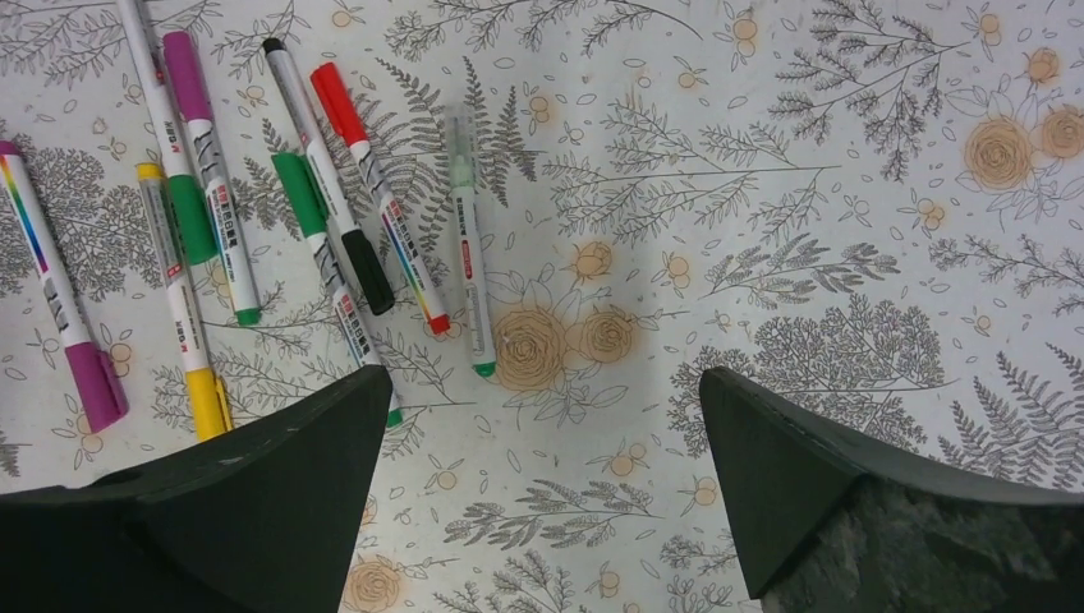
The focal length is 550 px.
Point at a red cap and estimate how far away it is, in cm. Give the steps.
Position in the image: (329, 86)
Edge pixels: (320, 67), (355, 142)
Span in the image = √((355 − 320)² + (142 − 67)²) = 83 px
Actual span ≈ 3.9 cm
Distance = focal length × actual span ÷ span in the image = 550 × 3.9 ÷ 83 = 25.8 cm
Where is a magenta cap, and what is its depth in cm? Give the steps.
Position in the image: (88, 360)
Edge pixels: (83, 343), (111, 422)
Span in the image = √((111 − 83)² + (422 − 343)²) = 84 px
Actual span ≈ 4.0 cm
Distance = focal length × actual span ÷ span in the image = 550 × 4.0 ÷ 84 = 26.2 cm
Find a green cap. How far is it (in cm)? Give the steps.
Position in the image: (292, 166)
Edge pixels: (285, 152), (319, 232)
Span in the image = √((319 − 285)² + (232 − 152)²) = 87 px
Actual span ≈ 4.1 cm
Distance = focal length × actual span ÷ span in the image = 550 × 4.1 ÷ 87 = 25.9 cm
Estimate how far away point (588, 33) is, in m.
0.283
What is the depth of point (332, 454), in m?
0.112
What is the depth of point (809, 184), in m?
0.293
